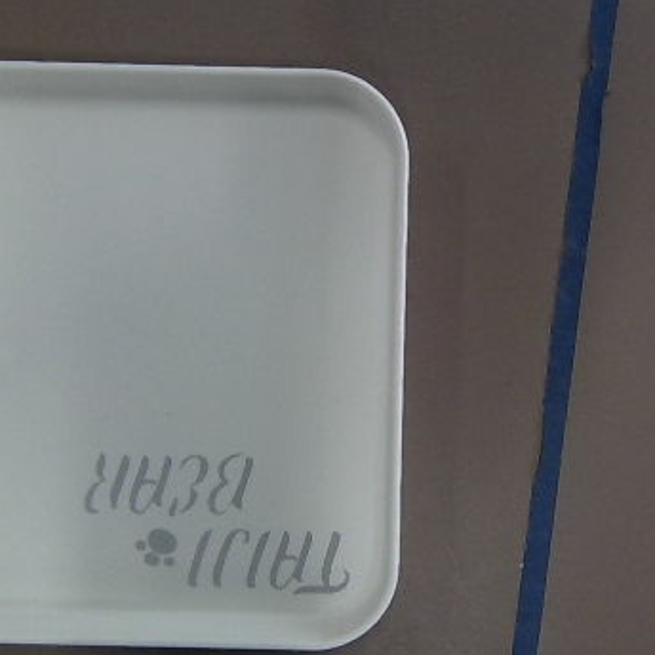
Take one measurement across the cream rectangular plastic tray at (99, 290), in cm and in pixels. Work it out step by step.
Real size ≈ 22.6 cm
Opposite edges: (90, 641), (104, 65)
Size in the image = sqrt((104 - 90)^2 + (641 - 65)^2) = 576 px
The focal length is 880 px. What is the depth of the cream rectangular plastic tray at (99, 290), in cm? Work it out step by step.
Depth = focal length * real size / size in the image = 880 * 22.6 / 576 = 34.5 cm
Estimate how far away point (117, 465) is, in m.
0.350
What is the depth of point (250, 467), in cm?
35.0
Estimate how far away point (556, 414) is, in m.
0.352
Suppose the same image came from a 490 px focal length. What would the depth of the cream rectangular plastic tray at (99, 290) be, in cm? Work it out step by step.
Depth = focal length * real size / size in the image = 490 * 22.6 / 576 = 19.2 cm
